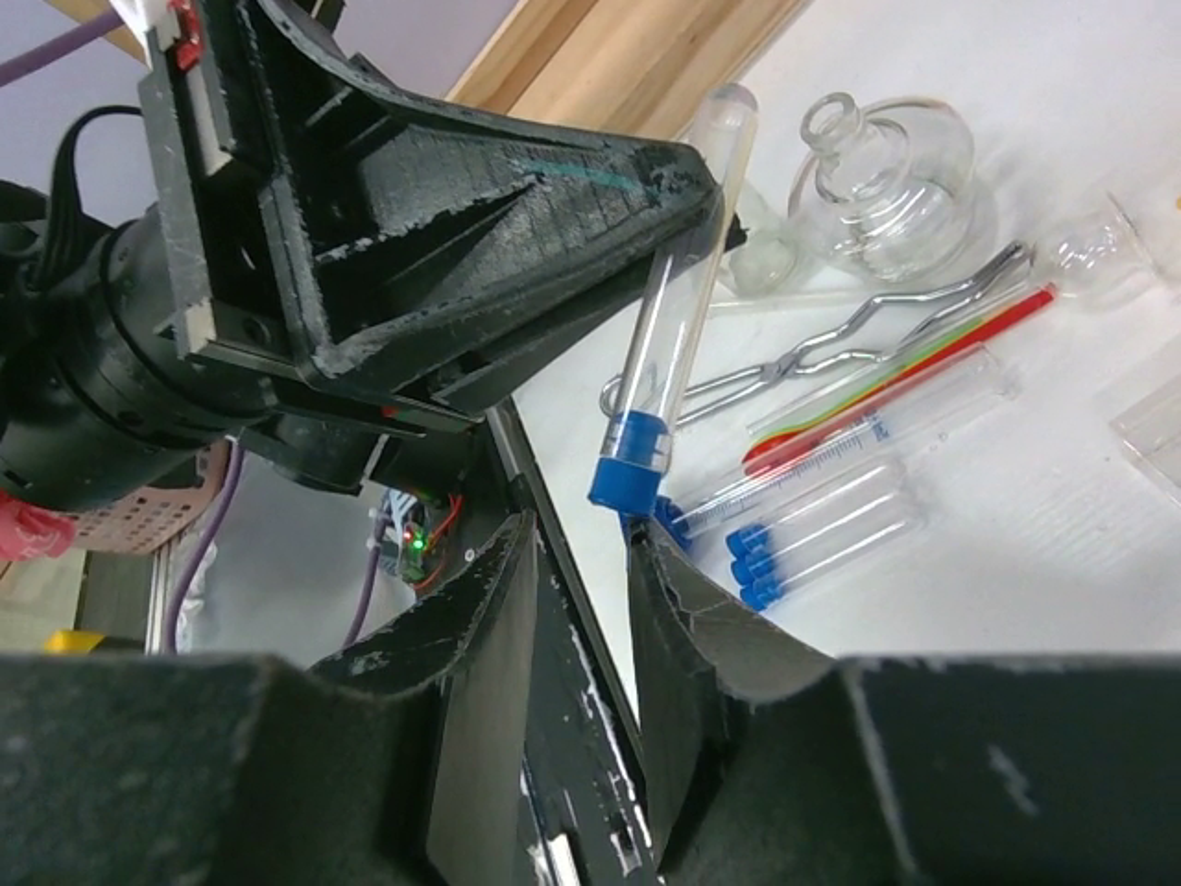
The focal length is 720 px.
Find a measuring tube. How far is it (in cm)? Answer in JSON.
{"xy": [637, 443], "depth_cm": 13.3}
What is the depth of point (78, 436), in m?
0.184
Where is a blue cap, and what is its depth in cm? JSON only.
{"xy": [624, 484], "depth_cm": 13.3}
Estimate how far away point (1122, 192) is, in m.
0.278
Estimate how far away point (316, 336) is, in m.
0.138
